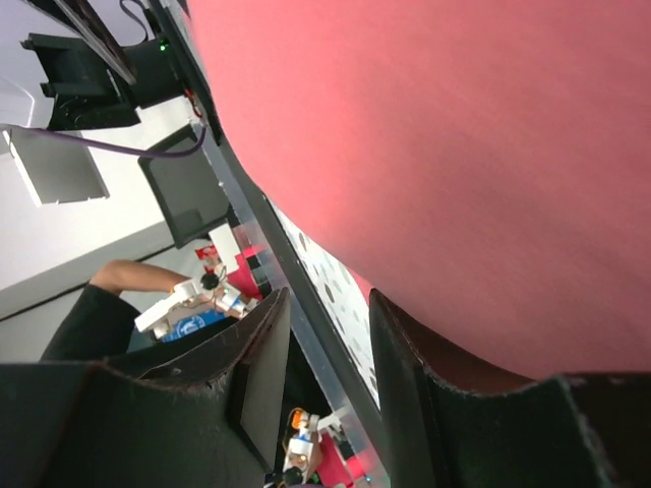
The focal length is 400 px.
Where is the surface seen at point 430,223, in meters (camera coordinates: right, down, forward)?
(0.024, -0.007, 0.098)

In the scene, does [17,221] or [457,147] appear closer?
[457,147]

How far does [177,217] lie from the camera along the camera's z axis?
1.506 meters

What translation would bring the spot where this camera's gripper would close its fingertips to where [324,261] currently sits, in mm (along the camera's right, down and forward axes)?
(-4, -11, 92)

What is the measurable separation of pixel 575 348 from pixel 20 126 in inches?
19.14

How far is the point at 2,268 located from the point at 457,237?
282.3 centimetres

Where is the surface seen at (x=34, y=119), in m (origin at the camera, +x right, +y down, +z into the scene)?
(-0.285, -0.125, 0.376)

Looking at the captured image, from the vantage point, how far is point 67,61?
0.378 m

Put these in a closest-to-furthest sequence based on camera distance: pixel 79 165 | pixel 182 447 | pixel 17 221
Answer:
1. pixel 182 447
2. pixel 79 165
3. pixel 17 221

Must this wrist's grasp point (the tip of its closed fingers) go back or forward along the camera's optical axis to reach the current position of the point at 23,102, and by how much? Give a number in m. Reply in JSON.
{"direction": "forward", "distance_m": 0.206}

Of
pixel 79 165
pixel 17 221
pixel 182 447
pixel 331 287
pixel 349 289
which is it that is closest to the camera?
pixel 182 447

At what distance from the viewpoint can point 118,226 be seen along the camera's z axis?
7.534 ft

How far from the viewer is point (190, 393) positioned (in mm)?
49

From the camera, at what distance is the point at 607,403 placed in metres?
0.032

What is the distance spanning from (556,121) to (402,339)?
59 mm

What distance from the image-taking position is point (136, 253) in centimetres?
254.7

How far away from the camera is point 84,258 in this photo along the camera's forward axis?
2.330 m

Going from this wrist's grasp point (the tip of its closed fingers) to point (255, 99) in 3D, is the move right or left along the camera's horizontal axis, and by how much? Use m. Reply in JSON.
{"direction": "left", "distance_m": 0.026}

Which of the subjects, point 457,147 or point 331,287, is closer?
point 457,147

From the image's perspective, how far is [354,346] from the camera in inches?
10.71

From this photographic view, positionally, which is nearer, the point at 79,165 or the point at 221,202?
the point at 79,165

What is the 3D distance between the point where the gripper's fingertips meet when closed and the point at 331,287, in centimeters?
10.9

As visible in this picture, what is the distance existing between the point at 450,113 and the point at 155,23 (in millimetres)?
486

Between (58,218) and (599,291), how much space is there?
271.4cm

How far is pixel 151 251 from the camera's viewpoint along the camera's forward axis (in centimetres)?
261.7

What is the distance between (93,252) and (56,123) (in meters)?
2.203

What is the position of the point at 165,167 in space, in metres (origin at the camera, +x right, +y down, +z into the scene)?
(-0.640, -0.316, 1.516)
